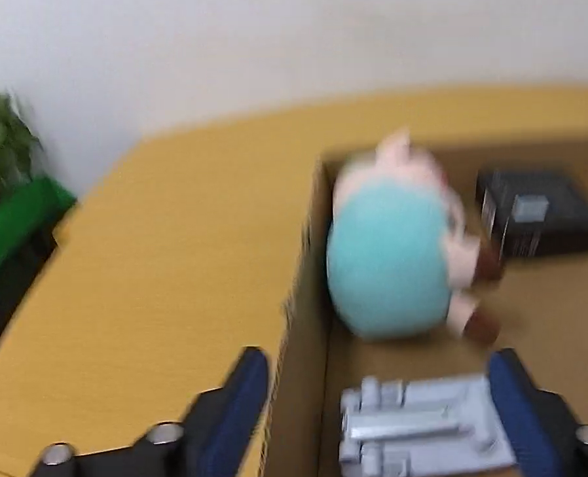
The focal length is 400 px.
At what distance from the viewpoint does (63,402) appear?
0.32 metres

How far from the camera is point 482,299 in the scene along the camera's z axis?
0.29 metres

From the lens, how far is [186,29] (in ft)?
2.52

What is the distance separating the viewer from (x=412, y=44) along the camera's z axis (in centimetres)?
74.4

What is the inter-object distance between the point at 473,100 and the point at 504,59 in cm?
16.4

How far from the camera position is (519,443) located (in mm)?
79

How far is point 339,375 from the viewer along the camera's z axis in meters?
0.27

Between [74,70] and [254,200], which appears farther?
[74,70]

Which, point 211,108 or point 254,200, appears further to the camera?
point 211,108

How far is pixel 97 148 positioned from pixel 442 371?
99.1 cm

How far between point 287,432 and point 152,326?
0.769 feet

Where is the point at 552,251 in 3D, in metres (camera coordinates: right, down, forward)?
(0.223, 0.011, 0.297)

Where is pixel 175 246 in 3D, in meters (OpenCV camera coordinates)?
(-0.149, 0.009, 0.485)

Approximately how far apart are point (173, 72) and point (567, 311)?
866 millimetres

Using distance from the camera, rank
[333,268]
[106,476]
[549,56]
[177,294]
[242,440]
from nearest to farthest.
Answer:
1. [106,476]
2. [242,440]
3. [333,268]
4. [177,294]
5. [549,56]

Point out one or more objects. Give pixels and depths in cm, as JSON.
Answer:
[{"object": "cardboard box", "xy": [313, 254], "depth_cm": 28.4}, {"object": "teal plush toy", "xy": [391, 267], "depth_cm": 24.0}, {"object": "grey phone stand", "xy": [423, 427], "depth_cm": 20.2}, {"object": "black box", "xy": [542, 214], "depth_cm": 29.5}]

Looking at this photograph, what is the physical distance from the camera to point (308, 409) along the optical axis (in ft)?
0.73

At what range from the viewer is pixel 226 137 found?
2.538ft
